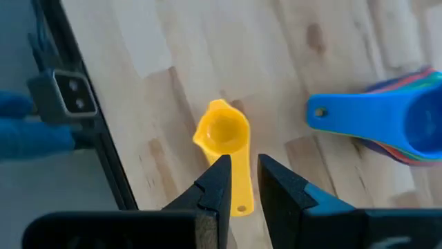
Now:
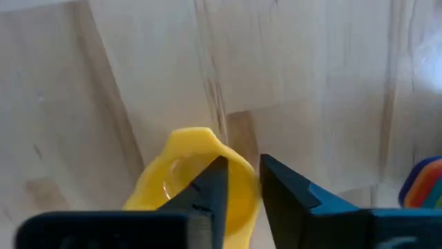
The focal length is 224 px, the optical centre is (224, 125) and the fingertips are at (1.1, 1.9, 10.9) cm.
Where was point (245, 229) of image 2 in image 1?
[244, 149]
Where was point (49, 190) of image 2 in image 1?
[157, 145]
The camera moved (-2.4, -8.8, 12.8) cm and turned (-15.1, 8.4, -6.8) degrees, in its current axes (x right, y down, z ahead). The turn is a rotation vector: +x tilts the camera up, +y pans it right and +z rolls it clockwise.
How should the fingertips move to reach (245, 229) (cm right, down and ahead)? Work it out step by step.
Same point in image 1: (244, 149)
Lens distortion: small
With the camera's turn undone = (244, 149) rotated by (15.1, -8.4, 6.8) degrees = (212, 90)
Shift in y = 90 − 229 = -139 px
Pixels from centre = 90 − 125 = -35 px
Depth = (focal length × move down − pixels from centre × move ahead) / shift = (224 × (-8.8) − (-35) × 12.8) / (-139) = (-1971.2 − (-448)) / (-139) = -1523.2 / (-139) = 11.0 cm
Right of the camera = (x − centre x) × depth / focal length = (245 − 224) × 11.0 / 224 = 1.0 cm
Down from the camera = (y − centre y) × depth / focal length = (229 − 125) × 11.0 / 224 = 5.1 cm
Offset = (right, down, depth) − fingertips = (1.0, 5.1, 11.0) − (1.1, 1.9, 10.9) = (-0.1, 3.2, 0.1) cm
Would the fingertips close on that exact spot? no
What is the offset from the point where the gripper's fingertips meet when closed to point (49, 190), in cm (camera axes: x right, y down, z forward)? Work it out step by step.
Same point in image 1: (157, 145)
Lens distortion: small
With the camera's turn undone = (157, 145) rotated by (15.1, -8.4, 6.8) degrees = (119, 74)
Shift in y = 74 − 190 = -116 px
Pixels from centre = 74 − 125 = -51 px
Depth = (focal length × move down − pixels from centre × move ahead) / shift = (224 × (-8.8) − (-51) × 12.8) / (-116) = (-1971.2 − (-652.8)) / (-116) = -1318.4 / (-116) = 11.4 cm
Right of the camera ≈ -9.1 cm
Down from the camera ≈ 3.4 cm
Offset = (right, down, depth) − fingertips = (-9.1, 3.4, 11.4) − (1.1, 1.9, 10.9) = (-10.2, 1.5, 0.5) cm
Would the fingertips close on that exact spot? no
